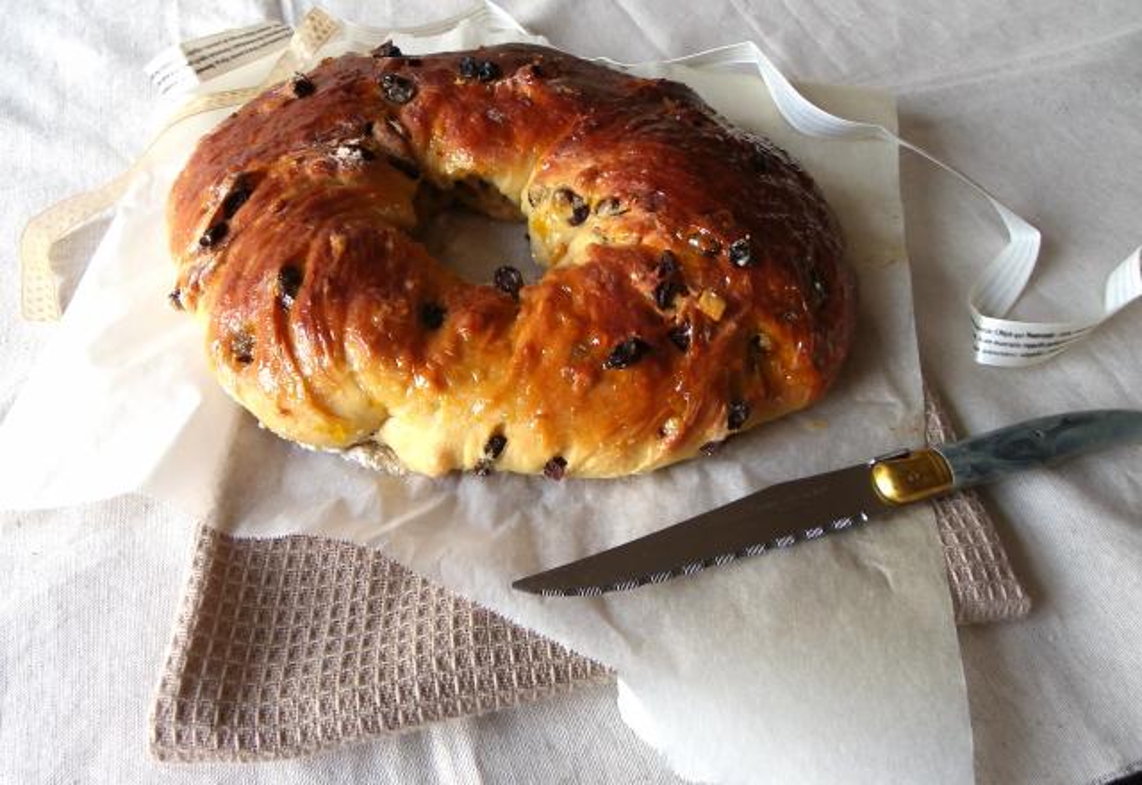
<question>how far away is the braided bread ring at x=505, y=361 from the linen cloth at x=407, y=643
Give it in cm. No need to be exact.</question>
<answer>9 centimetres</answer>
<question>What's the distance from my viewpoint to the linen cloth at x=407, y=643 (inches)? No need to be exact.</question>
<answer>17 inches</answer>
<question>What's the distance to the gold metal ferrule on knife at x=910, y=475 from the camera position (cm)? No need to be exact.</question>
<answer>44 centimetres</answer>
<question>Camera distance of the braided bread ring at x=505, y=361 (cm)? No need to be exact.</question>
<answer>42 centimetres</answer>
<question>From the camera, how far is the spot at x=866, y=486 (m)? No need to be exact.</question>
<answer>0.44 metres</answer>
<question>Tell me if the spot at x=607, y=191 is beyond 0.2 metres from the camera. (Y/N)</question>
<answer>Y</answer>
